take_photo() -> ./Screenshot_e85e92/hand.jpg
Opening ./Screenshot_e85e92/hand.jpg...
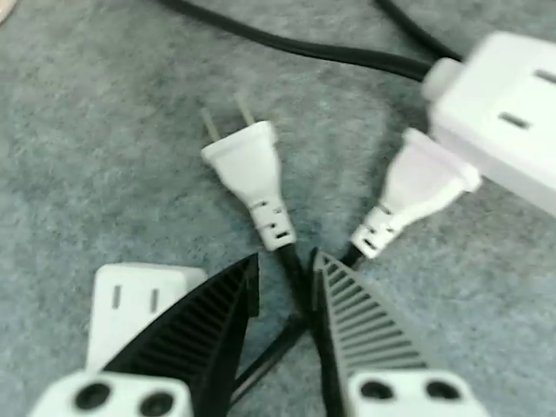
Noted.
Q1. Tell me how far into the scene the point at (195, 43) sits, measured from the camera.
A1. 17.0 centimetres

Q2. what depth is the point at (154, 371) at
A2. 8.4 centimetres

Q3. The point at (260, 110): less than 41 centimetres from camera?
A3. yes

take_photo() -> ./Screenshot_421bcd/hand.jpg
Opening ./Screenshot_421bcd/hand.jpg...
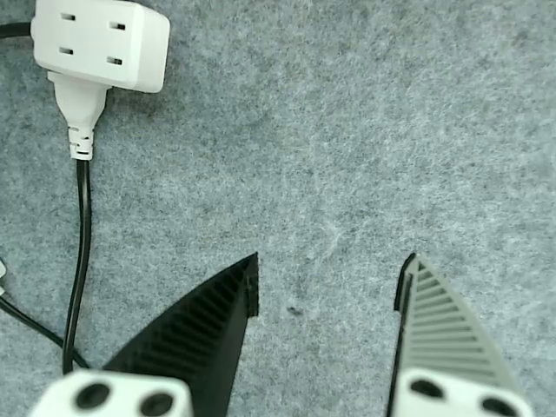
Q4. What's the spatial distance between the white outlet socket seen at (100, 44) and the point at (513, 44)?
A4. 15.5 centimetres

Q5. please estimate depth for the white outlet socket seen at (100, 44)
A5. 13.8 centimetres

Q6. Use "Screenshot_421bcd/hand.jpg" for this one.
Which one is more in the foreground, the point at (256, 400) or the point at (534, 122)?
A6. the point at (534, 122)

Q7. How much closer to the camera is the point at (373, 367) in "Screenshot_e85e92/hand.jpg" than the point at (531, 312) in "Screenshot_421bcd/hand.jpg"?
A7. 10.5 centimetres

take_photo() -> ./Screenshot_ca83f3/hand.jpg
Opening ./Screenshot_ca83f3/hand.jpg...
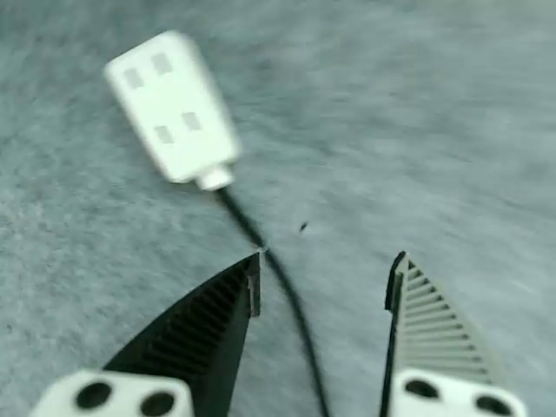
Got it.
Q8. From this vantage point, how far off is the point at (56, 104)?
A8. 13.8 centimetres

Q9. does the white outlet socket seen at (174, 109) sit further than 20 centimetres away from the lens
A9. no

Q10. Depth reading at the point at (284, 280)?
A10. 15.0 centimetres

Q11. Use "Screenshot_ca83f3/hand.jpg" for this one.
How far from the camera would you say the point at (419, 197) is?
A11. 14.1 centimetres

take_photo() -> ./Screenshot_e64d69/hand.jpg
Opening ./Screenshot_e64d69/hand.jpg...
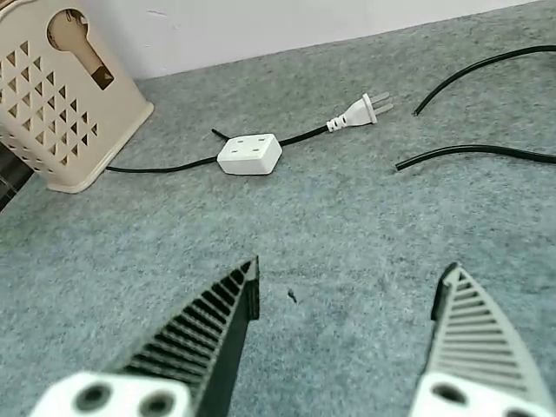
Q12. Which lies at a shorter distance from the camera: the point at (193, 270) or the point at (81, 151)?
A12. the point at (193, 270)

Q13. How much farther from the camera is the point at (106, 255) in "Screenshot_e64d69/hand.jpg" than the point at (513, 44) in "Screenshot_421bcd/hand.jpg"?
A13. 13.8 centimetres

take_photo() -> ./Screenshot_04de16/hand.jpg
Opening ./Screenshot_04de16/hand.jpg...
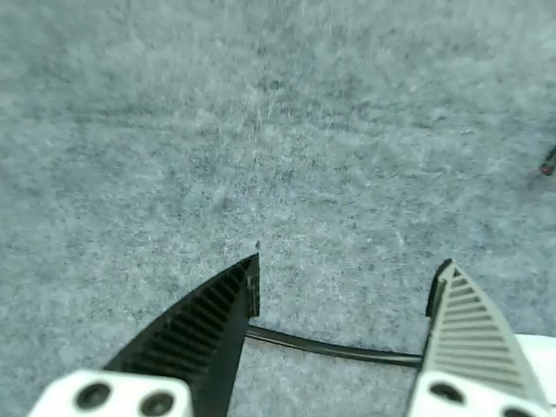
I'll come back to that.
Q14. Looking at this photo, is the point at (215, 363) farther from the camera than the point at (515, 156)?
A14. no

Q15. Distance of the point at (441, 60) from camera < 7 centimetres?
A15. no

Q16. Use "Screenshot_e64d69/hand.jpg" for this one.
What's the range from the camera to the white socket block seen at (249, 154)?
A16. 29.1 centimetres

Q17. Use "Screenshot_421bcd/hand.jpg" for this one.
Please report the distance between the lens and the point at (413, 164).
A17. 17.0 centimetres

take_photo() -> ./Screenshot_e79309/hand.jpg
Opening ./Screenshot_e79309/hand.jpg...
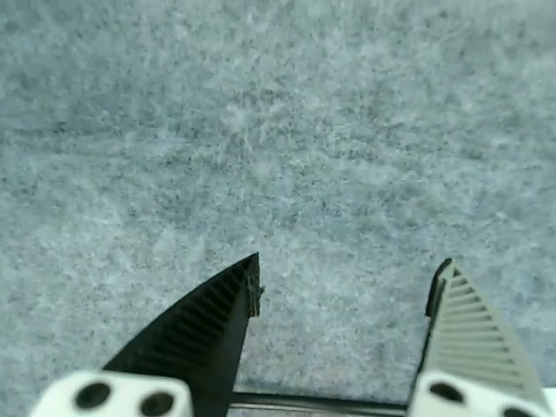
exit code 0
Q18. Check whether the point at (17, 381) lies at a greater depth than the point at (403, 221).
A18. yes

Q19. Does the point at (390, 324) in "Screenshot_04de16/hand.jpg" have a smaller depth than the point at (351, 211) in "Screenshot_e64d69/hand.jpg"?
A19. yes

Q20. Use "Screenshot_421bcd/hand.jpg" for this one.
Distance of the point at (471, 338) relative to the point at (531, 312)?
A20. 12.9 centimetres

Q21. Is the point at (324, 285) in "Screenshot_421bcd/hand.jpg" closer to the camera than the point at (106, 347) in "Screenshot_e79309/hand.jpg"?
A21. no

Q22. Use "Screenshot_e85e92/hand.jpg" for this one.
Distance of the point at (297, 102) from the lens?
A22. 16.5 centimetres

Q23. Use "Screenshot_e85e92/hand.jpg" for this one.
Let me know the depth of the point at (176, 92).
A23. 17.2 centimetres

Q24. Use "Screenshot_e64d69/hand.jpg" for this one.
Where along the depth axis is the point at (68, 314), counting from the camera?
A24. 26.6 centimetres

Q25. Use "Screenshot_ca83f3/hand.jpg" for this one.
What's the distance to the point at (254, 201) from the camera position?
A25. 14.4 centimetres

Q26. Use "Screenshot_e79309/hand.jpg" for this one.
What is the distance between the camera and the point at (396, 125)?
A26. 11.5 centimetres

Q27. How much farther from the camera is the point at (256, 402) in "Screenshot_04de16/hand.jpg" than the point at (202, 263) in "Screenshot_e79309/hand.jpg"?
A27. 4.2 centimetres

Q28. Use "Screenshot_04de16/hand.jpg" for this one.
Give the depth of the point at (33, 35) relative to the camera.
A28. 16.8 centimetres

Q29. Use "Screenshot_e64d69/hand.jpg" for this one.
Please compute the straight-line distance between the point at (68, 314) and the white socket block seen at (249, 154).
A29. 16.5 centimetres

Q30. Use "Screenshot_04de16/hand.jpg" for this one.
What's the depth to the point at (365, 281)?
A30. 16.6 centimetres

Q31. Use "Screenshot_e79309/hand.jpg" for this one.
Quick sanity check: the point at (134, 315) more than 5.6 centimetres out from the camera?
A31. yes

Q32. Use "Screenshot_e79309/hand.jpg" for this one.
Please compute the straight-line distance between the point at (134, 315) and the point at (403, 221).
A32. 9.7 centimetres

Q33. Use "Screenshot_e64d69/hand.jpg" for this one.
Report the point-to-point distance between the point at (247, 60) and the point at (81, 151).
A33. 20.2 centimetres

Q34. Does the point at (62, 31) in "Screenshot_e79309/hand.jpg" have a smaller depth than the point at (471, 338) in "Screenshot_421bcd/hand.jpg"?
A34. no

